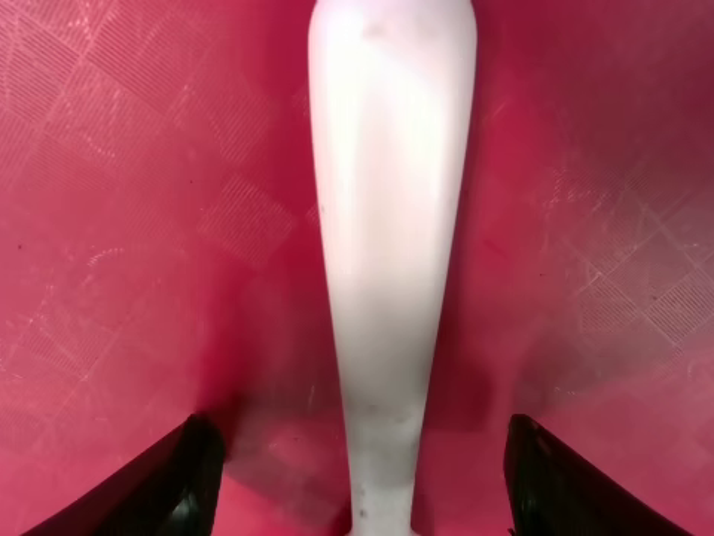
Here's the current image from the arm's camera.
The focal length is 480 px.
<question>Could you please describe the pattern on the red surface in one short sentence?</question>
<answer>The red surface has a faint pattern of diamonds filled with fine parallel lines.</answer>
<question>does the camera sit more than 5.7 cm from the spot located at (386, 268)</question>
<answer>Yes</answer>
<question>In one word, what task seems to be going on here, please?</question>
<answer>Grasping</answer>
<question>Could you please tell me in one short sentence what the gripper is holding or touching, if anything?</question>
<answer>The gripper doesn't appear to be holding anything, as its dark fingers are apart on either side of a long white object.</answer>
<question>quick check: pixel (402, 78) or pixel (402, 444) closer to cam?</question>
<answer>pixel (402, 78)</answer>
